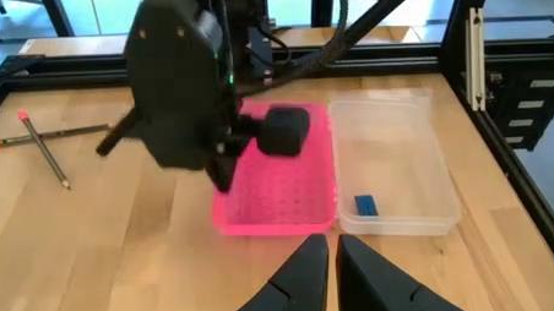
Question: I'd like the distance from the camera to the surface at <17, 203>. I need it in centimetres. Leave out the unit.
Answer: 48.3

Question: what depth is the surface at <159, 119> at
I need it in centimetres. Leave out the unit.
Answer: 29.8

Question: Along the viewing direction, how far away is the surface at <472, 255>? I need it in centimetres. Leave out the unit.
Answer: 41.3

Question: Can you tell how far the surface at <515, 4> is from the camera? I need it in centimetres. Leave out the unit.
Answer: 289.9

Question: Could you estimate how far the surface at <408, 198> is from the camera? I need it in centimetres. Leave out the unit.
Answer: 47.4

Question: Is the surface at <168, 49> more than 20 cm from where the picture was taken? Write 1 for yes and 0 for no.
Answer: 1

